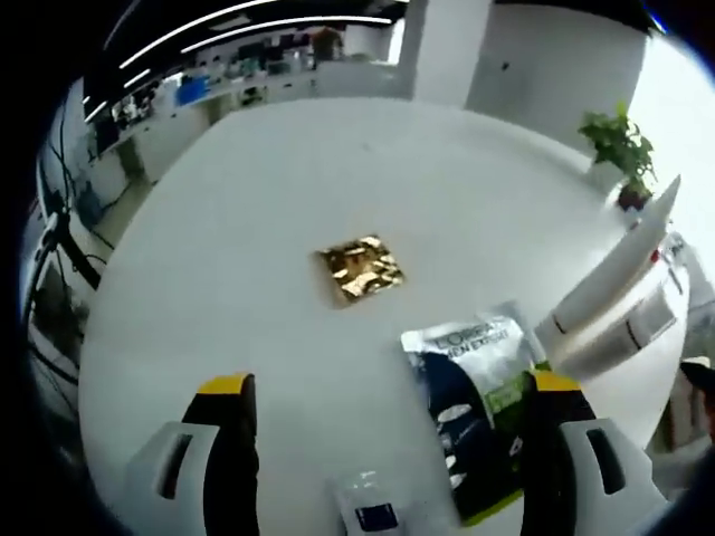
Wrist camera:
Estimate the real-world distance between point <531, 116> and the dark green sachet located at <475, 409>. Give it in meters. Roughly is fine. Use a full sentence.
The Euclidean distance from point <531, 116> to the dark green sachet located at <475, 409> measures 2.96 m.
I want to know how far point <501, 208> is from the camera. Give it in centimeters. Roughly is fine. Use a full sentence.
The z-distance from the camera to point <501, 208> is 30 cm.
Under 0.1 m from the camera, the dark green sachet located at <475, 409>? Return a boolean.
False
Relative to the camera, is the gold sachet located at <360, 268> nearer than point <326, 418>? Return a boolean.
False
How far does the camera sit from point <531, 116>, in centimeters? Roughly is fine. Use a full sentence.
Point <531, 116> has a depth from the camera of 179 cm.
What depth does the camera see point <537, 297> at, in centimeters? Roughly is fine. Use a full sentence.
Point <537, 297> lies at roughly 20 cm from the camera.
